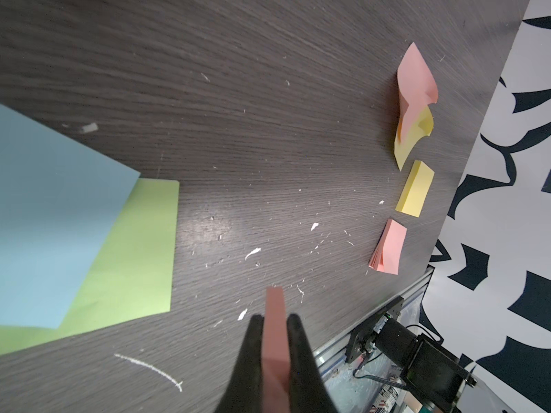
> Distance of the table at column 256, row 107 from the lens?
149 millimeters.
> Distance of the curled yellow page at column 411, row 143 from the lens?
314 millimeters.
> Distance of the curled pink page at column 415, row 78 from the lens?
251 millimeters.
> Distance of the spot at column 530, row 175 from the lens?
528 millimeters.
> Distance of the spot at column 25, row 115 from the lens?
88 millimeters.
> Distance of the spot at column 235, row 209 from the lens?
168 millimeters.
